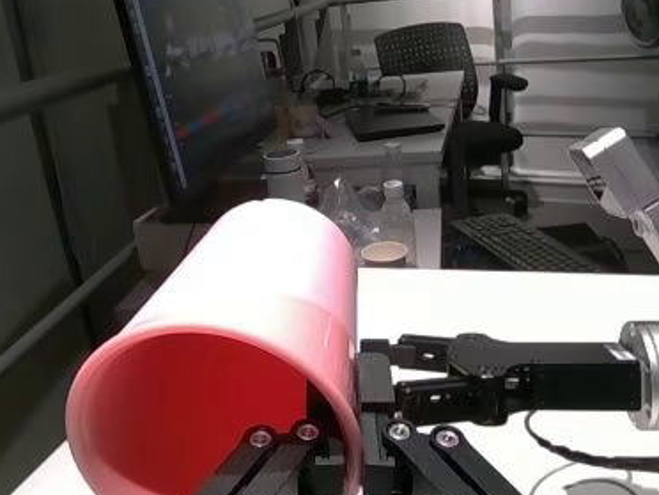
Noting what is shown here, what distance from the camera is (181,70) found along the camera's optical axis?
1.136m

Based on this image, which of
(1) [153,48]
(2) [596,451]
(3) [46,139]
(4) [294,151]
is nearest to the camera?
(2) [596,451]

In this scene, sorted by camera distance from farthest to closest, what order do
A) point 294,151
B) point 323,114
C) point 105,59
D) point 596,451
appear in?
point 323,114 > point 105,59 > point 294,151 > point 596,451

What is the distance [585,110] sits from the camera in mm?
3128

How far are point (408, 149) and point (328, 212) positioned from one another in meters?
0.382

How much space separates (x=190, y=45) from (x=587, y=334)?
84.7cm

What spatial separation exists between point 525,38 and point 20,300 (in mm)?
2524

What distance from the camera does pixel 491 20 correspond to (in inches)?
120.05

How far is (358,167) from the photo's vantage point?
5.067ft

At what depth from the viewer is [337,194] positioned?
49.93 inches

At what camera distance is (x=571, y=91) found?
311.1 cm

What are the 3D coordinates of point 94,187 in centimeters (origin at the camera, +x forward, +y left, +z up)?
(155.7, 53.3, 13.8)

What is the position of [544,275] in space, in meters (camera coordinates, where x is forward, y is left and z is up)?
(0.774, -0.236, -0.030)

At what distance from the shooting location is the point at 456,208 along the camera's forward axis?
8.072 feet

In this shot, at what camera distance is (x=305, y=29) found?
298.9 centimetres

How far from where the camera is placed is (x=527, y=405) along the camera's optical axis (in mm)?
367

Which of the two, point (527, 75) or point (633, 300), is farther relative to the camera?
point (527, 75)

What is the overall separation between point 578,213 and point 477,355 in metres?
2.916

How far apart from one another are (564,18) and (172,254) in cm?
237.5

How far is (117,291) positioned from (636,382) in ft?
4.045

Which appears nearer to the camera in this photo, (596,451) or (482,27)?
(596,451)

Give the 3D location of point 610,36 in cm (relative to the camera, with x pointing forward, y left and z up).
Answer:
(296.9, -122.5, 91.9)

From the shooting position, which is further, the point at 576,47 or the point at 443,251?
the point at 576,47
